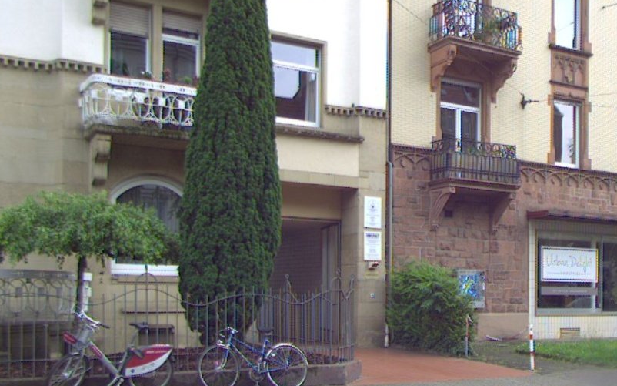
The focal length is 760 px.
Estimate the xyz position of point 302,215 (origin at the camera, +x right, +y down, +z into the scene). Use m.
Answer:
(-0.11, 0.56, 19.61)

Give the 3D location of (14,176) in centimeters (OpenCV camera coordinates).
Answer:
(-585, -26, 1613)

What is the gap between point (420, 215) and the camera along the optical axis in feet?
66.2

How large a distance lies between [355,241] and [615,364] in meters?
7.10

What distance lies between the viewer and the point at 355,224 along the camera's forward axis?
1913 centimetres

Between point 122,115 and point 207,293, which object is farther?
point 122,115

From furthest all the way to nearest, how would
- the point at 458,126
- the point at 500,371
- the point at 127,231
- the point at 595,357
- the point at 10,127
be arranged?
the point at 458,126
the point at 10,127
the point at 595,357
the point at 500,371
the point at 127,231

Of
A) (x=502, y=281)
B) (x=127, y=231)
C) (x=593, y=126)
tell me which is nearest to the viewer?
(x=127, y=231)

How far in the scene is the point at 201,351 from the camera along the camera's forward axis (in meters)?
12.4

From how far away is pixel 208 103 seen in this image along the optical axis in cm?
1231

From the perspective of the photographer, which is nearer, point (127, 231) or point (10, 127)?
point (127, 231)

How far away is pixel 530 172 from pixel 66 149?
12795mm

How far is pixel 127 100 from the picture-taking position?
16.8m

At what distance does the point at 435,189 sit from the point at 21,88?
9.94m

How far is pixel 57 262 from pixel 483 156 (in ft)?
35.6

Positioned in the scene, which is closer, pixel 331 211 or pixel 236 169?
pixel 236 169

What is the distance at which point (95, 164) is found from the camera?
625 inches

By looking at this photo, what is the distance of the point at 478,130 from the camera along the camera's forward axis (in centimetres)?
2146

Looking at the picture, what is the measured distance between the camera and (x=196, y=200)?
12.0 metres

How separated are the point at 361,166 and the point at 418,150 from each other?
6.34 feet

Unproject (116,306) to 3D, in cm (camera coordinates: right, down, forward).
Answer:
(-397, 230, 1625)

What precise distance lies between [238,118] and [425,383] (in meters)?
5.04

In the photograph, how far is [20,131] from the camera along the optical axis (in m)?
16.3
